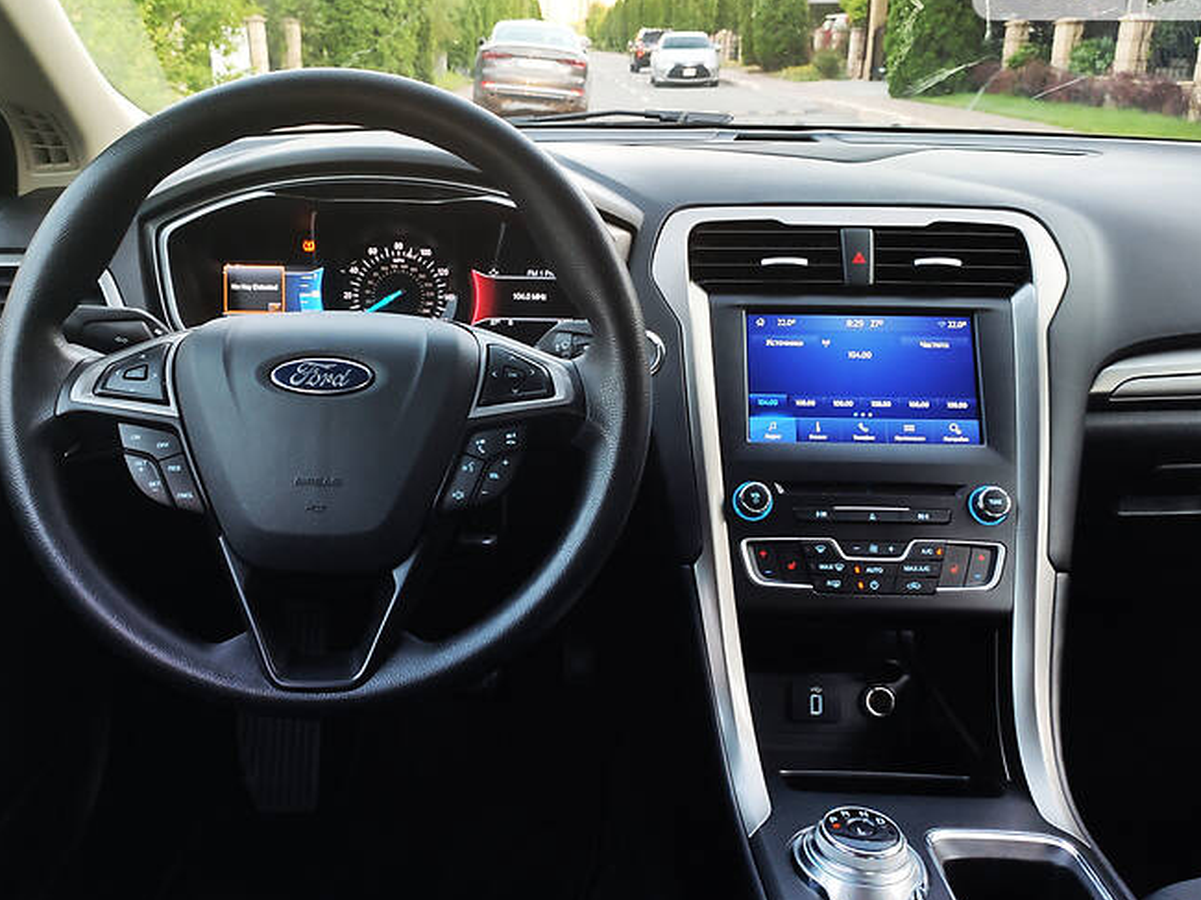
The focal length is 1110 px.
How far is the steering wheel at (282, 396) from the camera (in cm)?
65.0
